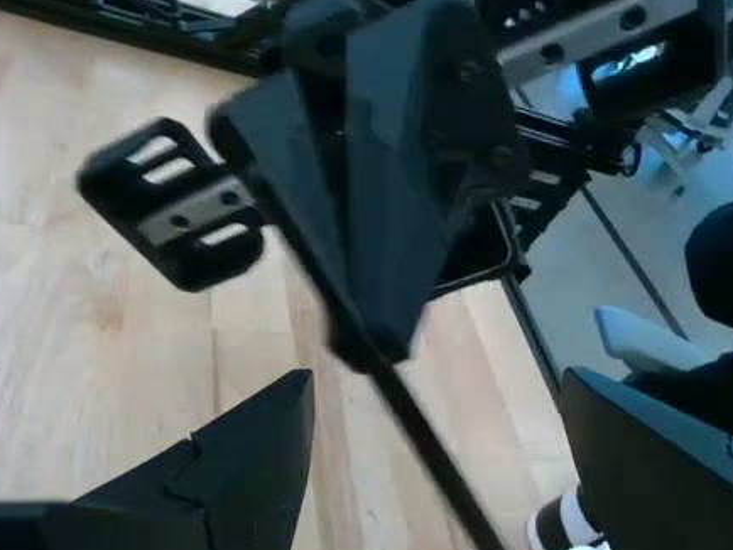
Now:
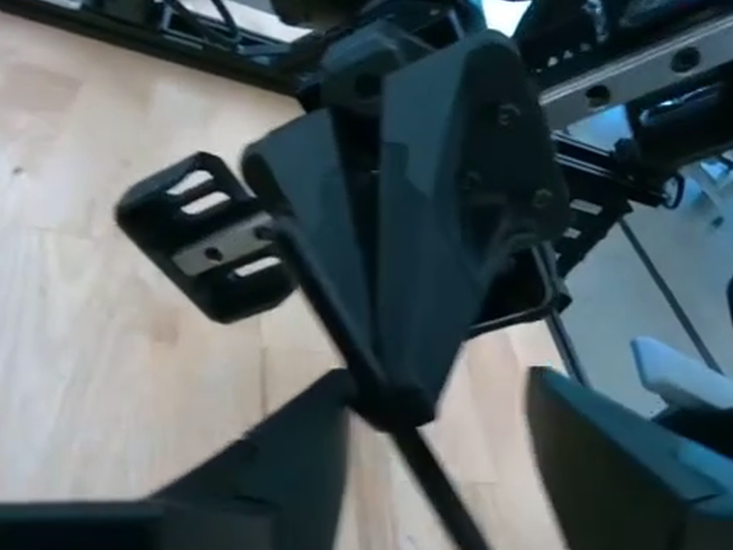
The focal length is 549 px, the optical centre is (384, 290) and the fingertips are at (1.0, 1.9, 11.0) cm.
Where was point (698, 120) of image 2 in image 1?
[644, 78]
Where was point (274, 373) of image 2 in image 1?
[226, 356]
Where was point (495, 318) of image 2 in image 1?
[458, 278]
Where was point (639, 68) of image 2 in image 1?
[590, 26]
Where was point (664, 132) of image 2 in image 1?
[614, 90]
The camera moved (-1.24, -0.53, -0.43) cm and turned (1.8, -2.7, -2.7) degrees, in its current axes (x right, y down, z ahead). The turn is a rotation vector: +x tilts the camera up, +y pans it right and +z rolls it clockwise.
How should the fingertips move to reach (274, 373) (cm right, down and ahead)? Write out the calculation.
In image 1: (226, 356)
Lens distortion: small
With the camera's turn undone = (226, 356) rotated by (-1.8, 2.7, 2.7) degrees = (250, 366)
Parallax in x = 250 − 274 = -24 px
Pixels from centre = 250 − 384 = -134 px
Depth = (focal length × move right − pixels from centre × move ahead) / parallax = (549 × (-1.24) − (-134) × (-0.43)) / (-24) = (-680.76 − 57.62) / (-24) = -738.38 / (-24) = 30.8 cm
Right of the camera = (x − centre x) × depth / focal length = (274 − 384) × 30.8 / 549 = -6.2 cm
Down from the camera = (y − centre y) × depth / focal length = (373 − 290) × 30.8 / 549 = 4.7 cm
From the fingertips = (right, down, depth) − fingertips = (-6.2, 4.7, 30.8) − (1.0, 1.9, 11.0) = (-7.2, 2.8, 19.8) cm
Would the fingertips close on that exact spot? no
